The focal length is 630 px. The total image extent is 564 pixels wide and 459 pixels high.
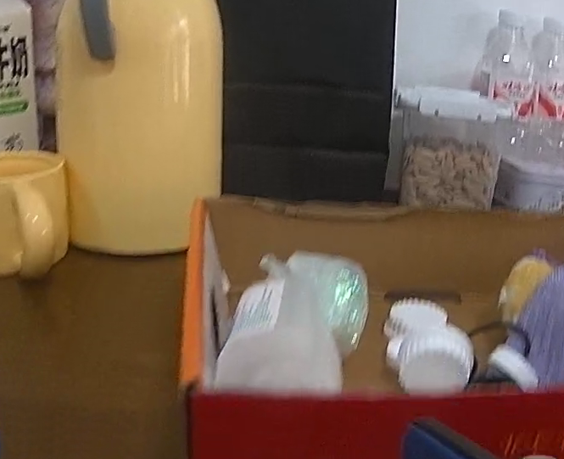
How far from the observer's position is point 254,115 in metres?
0.621

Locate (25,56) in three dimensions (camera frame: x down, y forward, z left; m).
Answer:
(-0.166, 0.543, 0.236)

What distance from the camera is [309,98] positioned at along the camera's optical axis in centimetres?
61.6

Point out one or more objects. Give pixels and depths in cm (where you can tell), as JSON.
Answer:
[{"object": "black paper bag", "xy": [304, 41], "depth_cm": 60.2}, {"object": "shiny crumpled wrapper", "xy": [337, 285], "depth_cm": 33.9}, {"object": "brown table", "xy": [2, 347], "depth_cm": 35.0}, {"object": "yellow jug", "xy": [139, 101], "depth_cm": 46.4}, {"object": "clear plastic bottle", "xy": [276, 333]}, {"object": "red cardboard box", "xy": [322, 454], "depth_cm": 21.4}]

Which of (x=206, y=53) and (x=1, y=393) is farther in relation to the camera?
(x=206, y=53)

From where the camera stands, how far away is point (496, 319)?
42.6cm

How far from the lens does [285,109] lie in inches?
24.40

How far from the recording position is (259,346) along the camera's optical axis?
245 millimetres

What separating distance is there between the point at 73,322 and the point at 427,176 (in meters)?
0.388

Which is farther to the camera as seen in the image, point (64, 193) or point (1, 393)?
point (64, 193)

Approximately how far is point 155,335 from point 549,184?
45.8 centimetres

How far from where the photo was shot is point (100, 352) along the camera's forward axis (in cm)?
35.6

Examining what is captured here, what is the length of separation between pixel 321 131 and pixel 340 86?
0.160 ft

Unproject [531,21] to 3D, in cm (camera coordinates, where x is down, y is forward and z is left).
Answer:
(-25.4, 70.5, -30.9)

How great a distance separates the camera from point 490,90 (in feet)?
2.283

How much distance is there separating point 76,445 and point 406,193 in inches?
17.93

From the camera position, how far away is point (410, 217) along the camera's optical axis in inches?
17.06

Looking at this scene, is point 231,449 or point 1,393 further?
point 1,393
